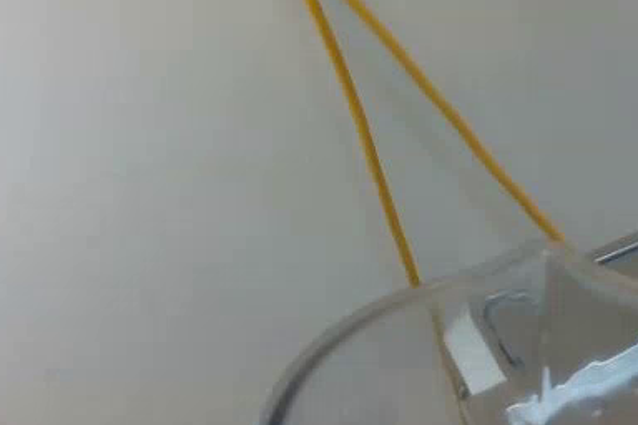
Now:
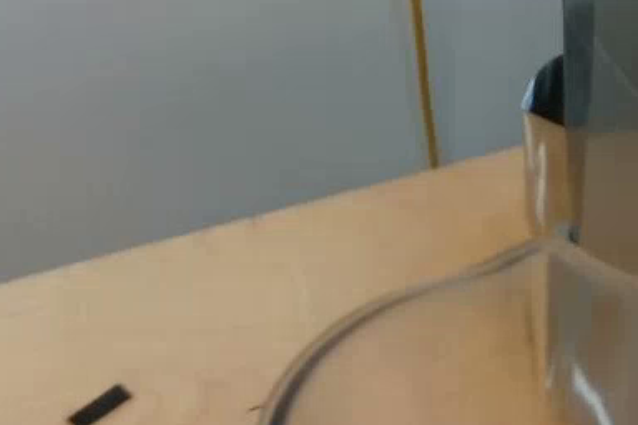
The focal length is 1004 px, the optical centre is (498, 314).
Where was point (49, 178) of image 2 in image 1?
out of view
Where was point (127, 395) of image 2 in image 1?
out of view
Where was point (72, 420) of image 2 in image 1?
out of view
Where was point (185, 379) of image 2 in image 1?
out of view
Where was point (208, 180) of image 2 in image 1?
out of view
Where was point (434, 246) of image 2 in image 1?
out of view
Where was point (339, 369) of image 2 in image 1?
moved
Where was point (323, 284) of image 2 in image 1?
out of view
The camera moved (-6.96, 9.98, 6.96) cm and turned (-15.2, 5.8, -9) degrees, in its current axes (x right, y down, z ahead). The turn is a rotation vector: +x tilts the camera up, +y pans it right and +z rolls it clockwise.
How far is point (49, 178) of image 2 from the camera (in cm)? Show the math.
Match in image 1: out of view, so can't triangulate
Depth ≈ 102.6 cm
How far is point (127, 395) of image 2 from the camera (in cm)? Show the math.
Match in image 1: out of view, so can't triangulate
Depth ≈ 53.3 cm
